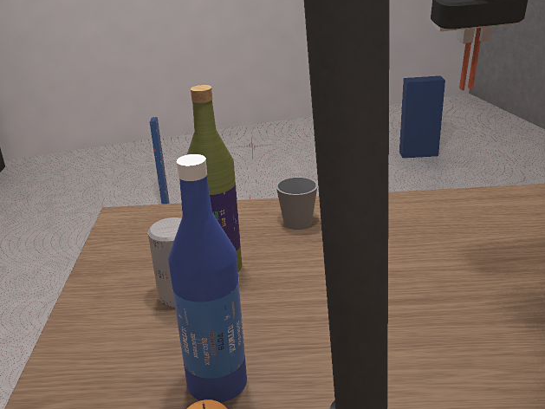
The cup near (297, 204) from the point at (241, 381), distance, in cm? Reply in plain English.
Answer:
Best guess: 39.3 centimetres.
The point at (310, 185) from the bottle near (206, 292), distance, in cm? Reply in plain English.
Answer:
Best guess: 48.4 centimetres.
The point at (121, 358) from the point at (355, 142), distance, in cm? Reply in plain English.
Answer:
Best guess: 56.5 centimetres.
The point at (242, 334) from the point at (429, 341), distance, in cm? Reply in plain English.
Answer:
Best guess: 26.1 centimetres.
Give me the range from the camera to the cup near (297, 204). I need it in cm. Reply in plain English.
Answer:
It's about 103.3 centimetres away.
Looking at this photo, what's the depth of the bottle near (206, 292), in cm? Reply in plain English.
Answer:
Maybe 63.1 centimetres.
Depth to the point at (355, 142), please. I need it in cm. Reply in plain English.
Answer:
About 33.4 centimetres.
